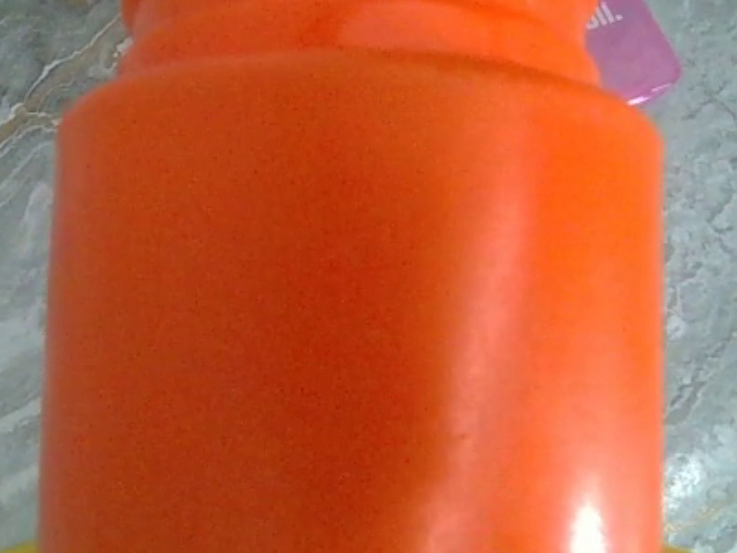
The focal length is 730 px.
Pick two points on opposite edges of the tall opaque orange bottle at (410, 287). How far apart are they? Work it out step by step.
True size ≈ 5.2 cm
Opposite edges: (48, 287), (660, 287)
Size in pixels = 660 - 48 = 612 px
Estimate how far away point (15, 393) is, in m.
0.129
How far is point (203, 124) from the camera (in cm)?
5.2
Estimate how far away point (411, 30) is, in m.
0.055
